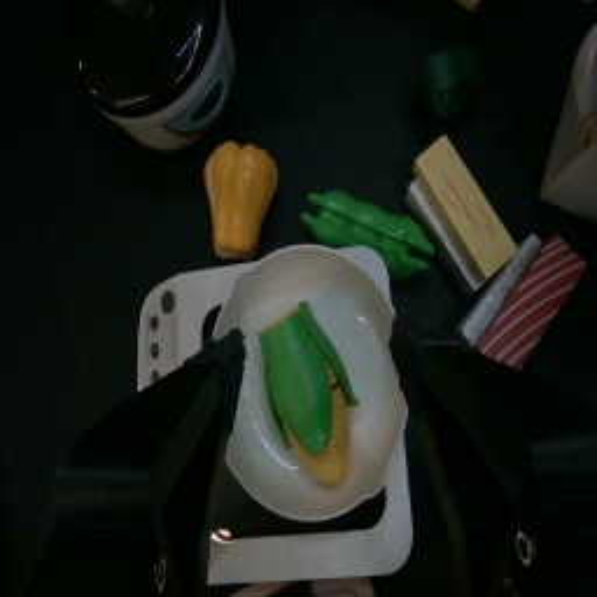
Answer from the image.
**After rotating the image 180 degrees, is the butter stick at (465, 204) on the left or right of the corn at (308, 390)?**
left

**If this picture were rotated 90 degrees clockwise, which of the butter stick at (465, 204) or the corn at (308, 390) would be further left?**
the corn

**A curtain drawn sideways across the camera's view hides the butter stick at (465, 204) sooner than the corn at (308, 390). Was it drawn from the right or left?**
right

